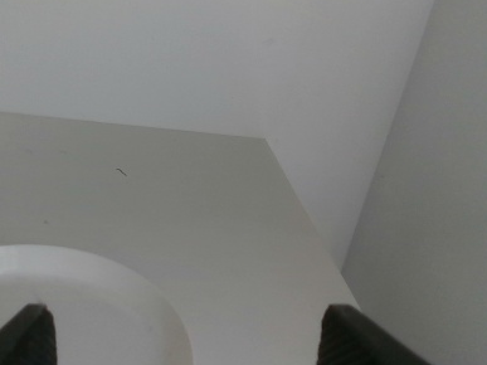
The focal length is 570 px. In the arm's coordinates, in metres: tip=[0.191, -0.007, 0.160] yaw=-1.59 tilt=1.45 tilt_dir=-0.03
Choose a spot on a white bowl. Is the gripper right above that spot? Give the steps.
White bowl: at (98, 339)
Where the gripper would land: below the picture
Offset right in the picture ~ -0.024 m
Offset up in the picture ~ 0.172 m
Picture right, in the arm's axes = (cos(yaw), sin(yaw)) = (cos(-1.59), sin(-1.59)) = (-0.019, -1.000)
Picture up, in the arm's axes = (-sin(yaw), cos(yaw)) = (1.000, -0.019)
Move = offset right * picture right + offset up * picture up = -0.024 * (-0.019, -1.000) + 0.172 * (1.000, -0.019) = (0.172, 0.021) m
Target = tip + move = (0.191, -0.007) + (0.172, 0.021) = (0.363, 0.014) m
Length of the move = sqrt(0.172**2 + 0.021**2) = 0.173 m
Lined up (within 0.02 m)? 0.173 >= 0.02, so no
